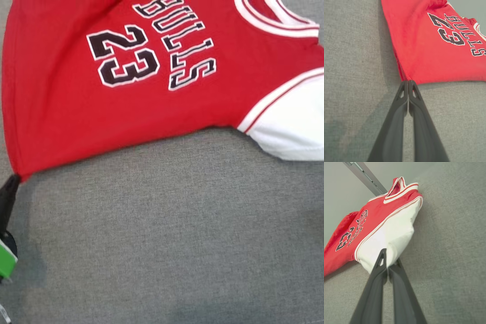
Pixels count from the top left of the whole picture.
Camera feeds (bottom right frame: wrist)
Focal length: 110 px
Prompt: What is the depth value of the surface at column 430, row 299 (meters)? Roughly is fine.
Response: 0.14 meters

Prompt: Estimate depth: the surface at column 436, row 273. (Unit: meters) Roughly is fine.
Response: 0.15 meters

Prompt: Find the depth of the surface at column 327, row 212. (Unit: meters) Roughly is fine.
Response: 0.70 meters

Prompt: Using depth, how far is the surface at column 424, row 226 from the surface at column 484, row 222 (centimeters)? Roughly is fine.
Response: 8 centimeters

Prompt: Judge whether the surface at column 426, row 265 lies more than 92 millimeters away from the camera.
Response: yes

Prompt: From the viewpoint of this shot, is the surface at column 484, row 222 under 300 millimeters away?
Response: yes

